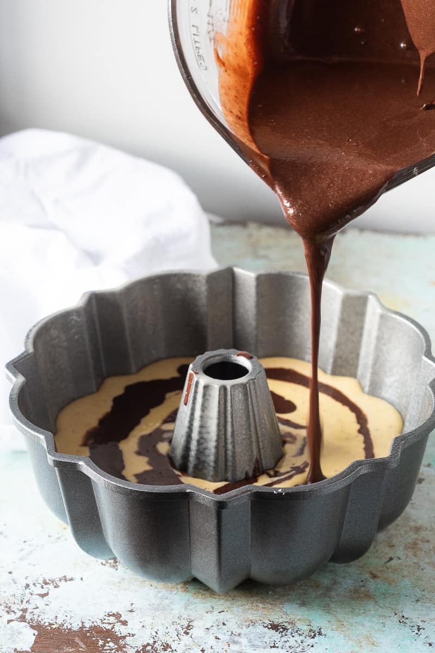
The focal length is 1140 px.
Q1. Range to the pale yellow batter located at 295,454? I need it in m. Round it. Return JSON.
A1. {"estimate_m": 0.67}

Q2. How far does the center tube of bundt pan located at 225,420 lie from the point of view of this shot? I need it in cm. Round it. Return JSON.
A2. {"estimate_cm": 64}

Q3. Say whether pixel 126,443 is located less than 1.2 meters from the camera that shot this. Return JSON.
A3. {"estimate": true}

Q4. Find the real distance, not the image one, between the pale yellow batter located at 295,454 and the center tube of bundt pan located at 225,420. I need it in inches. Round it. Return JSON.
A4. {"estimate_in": 2}

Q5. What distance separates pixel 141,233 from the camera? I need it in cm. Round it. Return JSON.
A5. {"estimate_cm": 83}

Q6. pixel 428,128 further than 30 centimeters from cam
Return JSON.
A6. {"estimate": true}

